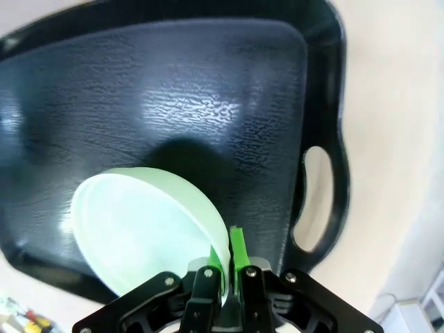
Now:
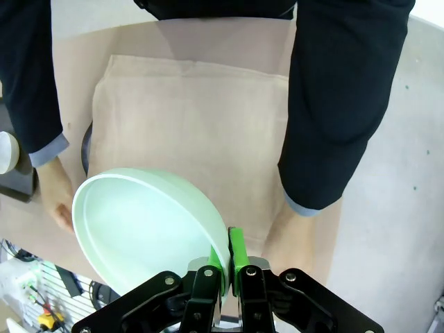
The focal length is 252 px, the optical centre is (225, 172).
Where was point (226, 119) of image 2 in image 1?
[161, 89]
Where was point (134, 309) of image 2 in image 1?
on the gripper
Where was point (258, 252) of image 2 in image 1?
hidden
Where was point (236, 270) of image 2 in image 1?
on the gripper
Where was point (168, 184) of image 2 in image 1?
moved
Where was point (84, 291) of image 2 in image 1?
hidden
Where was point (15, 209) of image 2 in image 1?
out of view
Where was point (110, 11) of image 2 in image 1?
out of view
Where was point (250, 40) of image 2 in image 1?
out of view
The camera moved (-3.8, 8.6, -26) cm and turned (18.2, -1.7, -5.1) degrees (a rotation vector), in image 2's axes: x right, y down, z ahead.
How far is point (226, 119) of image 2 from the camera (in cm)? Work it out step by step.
Same point in image 1: (161, 89)
Lens distortion: too large to triangulate
Depth by eye ~ 43.6 cm
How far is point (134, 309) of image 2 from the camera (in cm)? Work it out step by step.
Same point in image 1: it moves with the camera, so can't triangulate
Depth by eye ~ 8.0 cm
